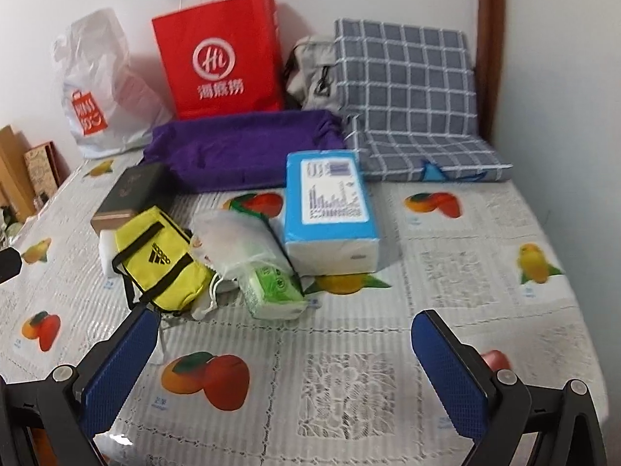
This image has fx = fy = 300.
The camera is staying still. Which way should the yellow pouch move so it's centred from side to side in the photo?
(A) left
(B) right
B

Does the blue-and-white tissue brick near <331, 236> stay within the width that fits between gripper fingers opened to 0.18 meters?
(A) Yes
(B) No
A

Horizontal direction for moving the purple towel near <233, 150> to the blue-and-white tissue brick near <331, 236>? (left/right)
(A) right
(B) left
A

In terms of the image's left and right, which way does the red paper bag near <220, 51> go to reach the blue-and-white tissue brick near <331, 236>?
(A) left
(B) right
B

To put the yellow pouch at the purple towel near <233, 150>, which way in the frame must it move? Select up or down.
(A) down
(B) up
B

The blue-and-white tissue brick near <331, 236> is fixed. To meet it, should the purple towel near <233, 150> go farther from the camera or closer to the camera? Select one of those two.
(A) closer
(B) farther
A

